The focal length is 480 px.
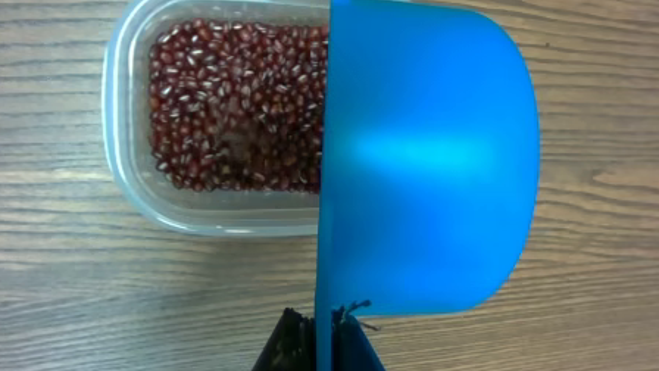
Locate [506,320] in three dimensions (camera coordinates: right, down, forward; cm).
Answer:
(13.0, 9.9, 35.5)

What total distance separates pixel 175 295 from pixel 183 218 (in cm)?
9.2

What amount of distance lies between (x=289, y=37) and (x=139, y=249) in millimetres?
149

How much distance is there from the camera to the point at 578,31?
33.4 cm

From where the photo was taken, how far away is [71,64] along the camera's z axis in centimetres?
25.4

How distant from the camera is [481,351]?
1.159 ft

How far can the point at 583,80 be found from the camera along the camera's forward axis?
34.1cm

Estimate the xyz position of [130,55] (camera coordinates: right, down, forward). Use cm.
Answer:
(-8.5, -5.5, 19.9)

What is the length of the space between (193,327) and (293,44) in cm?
17.9

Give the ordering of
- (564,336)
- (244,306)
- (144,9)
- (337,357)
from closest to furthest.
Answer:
(337,357), (144,9), (244,306), (564,336)

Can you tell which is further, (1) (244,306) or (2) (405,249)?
(1) (244,306)

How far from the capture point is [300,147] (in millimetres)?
248

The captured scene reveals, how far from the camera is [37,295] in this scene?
0.268 meters

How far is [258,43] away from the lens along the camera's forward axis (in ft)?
0.784

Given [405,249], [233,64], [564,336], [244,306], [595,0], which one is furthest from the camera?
[564,336]

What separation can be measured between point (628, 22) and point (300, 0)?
0.271m

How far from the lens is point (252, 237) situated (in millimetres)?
296

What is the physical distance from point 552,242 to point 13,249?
1.153 ft

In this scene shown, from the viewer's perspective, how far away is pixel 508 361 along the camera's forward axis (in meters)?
0.361

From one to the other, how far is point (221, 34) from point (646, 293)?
1.252ft

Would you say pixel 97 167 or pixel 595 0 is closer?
pixel 97 167

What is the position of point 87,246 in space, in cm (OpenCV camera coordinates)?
(-13.7, 3.4, 27.1)

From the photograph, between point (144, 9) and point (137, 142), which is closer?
point (144, 9)
